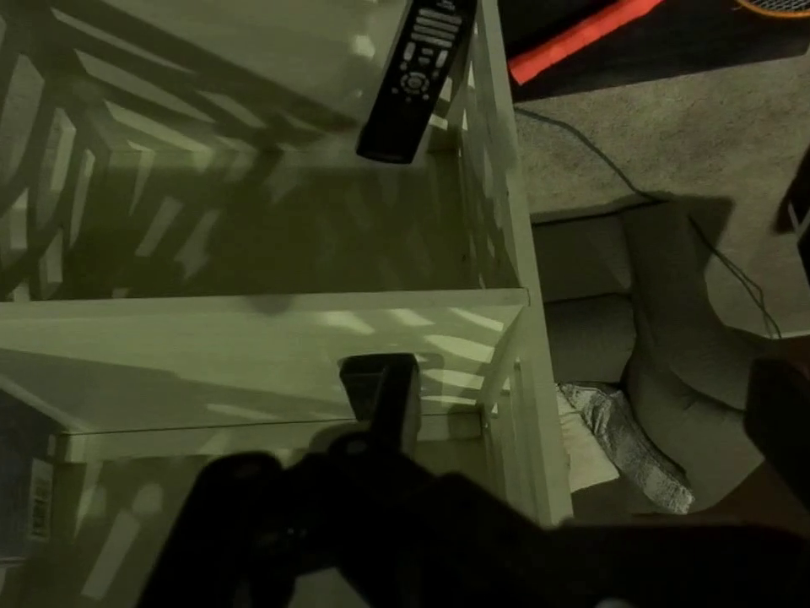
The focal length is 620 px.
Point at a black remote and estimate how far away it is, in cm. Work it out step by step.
Pixel: (435, 30)
Edge pixels: (387, 66), (442, 86)
Apparent size = √((442 − 387)² + (86 − 66)²) = 59 px
True size ≈ 5.3 cm
Distance from the camera = focal length × true size / apparent size = 620 × 5.3 / 59 = 55.7 cm
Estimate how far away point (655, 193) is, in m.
1.63
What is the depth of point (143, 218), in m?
0.64
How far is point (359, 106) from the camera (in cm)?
63.2
